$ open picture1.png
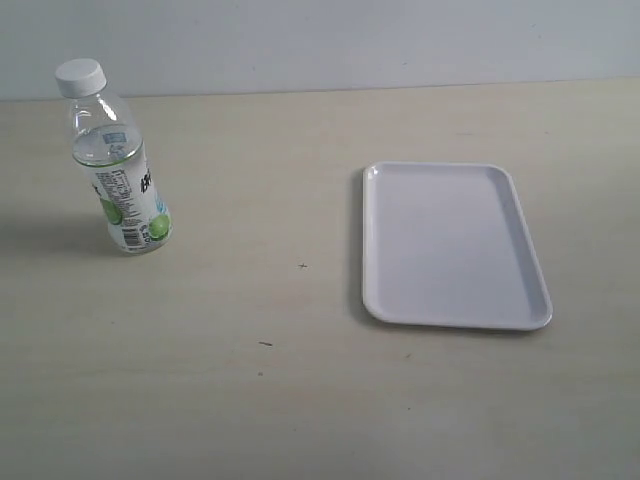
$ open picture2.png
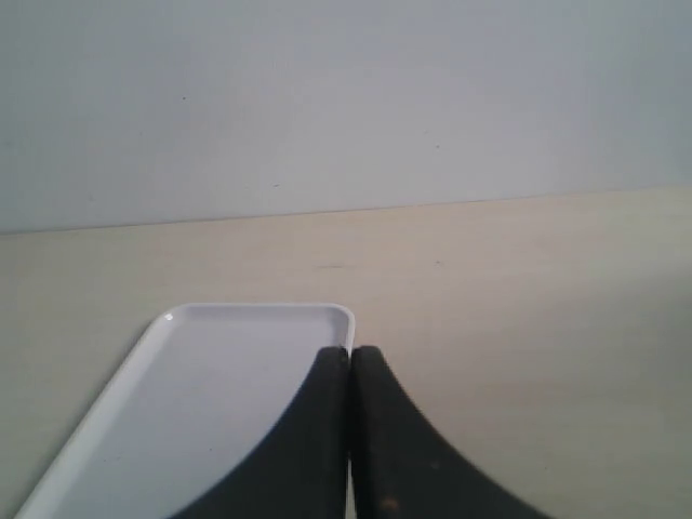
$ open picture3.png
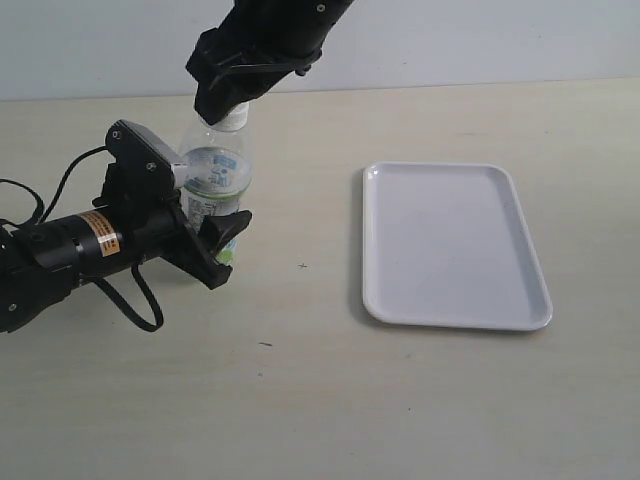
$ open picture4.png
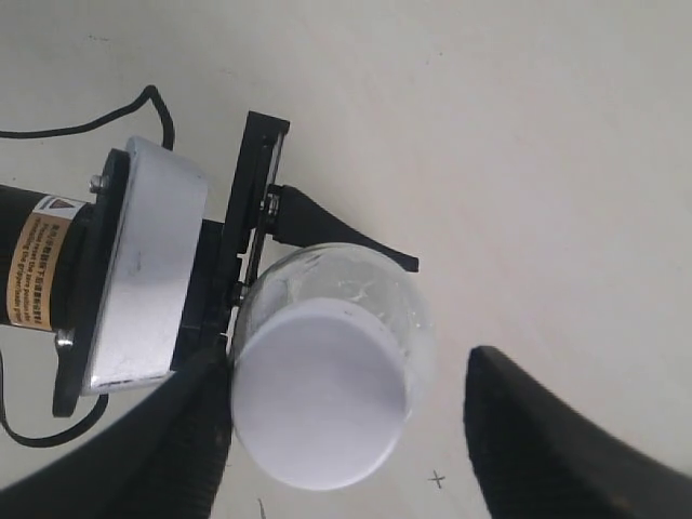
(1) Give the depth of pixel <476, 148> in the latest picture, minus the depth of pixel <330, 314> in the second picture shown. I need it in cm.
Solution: -14.3
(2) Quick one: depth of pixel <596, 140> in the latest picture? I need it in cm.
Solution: 35.7
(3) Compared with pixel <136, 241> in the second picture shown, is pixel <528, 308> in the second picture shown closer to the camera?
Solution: Yes.
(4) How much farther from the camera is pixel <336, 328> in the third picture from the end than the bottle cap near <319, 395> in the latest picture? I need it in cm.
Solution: 37.7
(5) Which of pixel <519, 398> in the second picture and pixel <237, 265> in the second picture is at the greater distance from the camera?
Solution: pixel <237, 265> in the second picture
